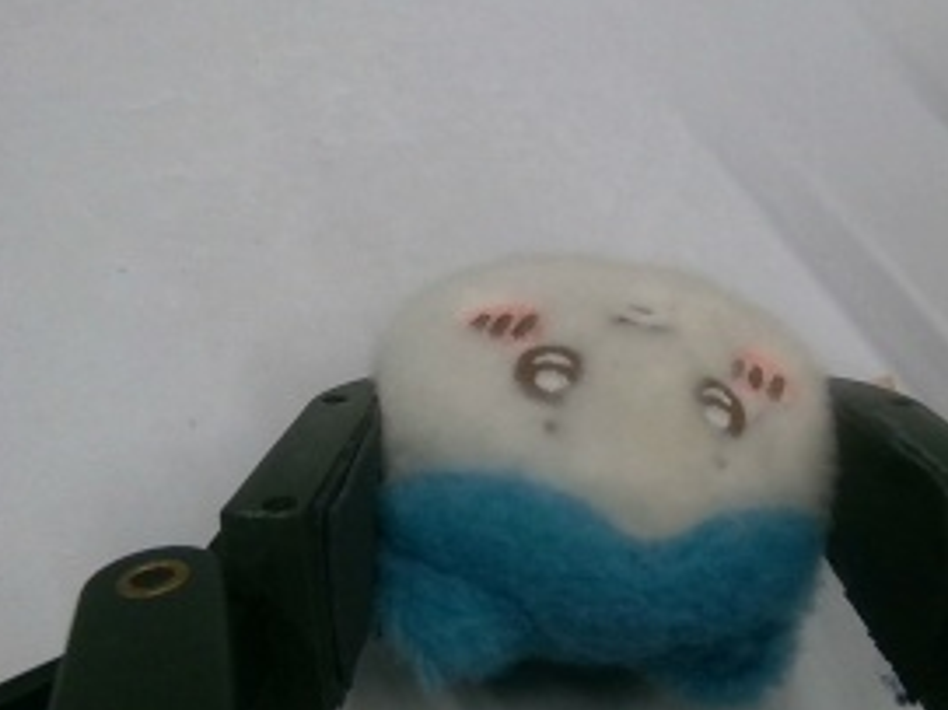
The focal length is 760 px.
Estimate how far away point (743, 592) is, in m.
0.07
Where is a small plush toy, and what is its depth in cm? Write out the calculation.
Position in the image: (603, 400)
Opposite edges: (387, 464), (827, 492)
Span in pixels = √((827 - 387)² + (492 - 464)²) = 441 px
Physical span ≈ 4.9 cm
Distance = focal length · physical span / span in pixels = 760 · 4.9 / 441 = 8.4 cm
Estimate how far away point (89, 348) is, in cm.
11.4
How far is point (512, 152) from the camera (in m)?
0.15
